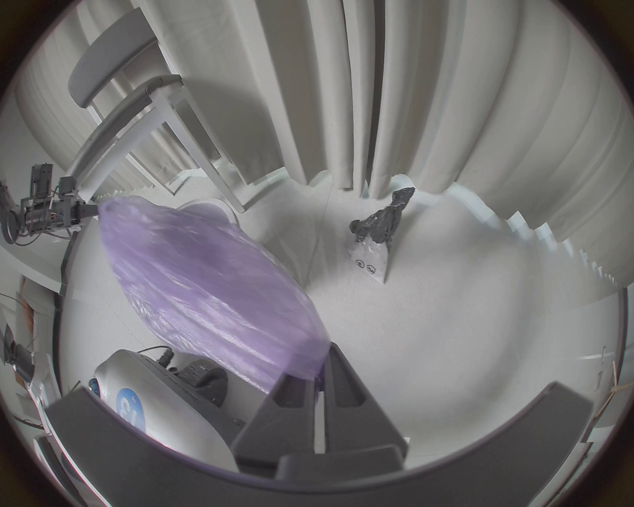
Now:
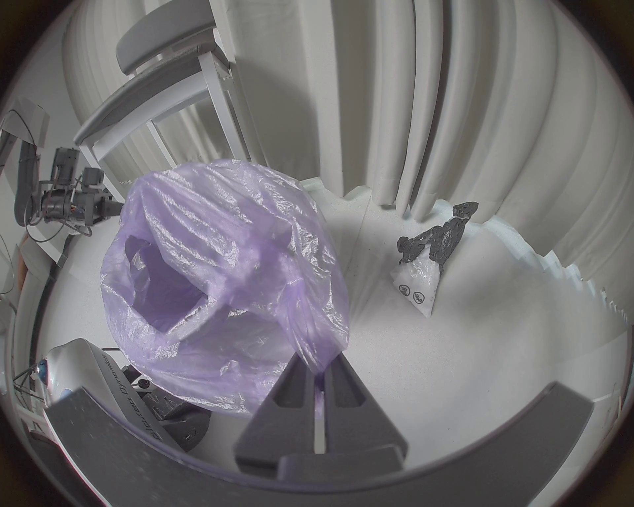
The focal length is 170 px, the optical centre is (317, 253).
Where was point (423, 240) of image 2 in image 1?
[368, 224]
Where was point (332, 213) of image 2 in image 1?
[300, 200]
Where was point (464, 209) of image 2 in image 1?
[401, 195]
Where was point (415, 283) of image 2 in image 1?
[367, 258]
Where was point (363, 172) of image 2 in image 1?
[323, 159]
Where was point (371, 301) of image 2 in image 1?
[335, 274]
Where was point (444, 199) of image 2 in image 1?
[403, 174]
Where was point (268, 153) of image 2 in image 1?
[232, 156]
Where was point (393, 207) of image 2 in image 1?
[352, 189]
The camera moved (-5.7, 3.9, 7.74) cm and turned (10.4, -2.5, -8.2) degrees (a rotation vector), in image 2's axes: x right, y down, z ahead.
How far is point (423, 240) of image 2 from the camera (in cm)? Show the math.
Match in image 1: (368, 224)
Lens distortion: too large to triangulate
Estimated depth: about 25.9 cm
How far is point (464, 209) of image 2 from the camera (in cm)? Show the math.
Match in image 1: (401, 195)
Lens distortion: too large to triangulate
Estimated depth: about 22.0 cm
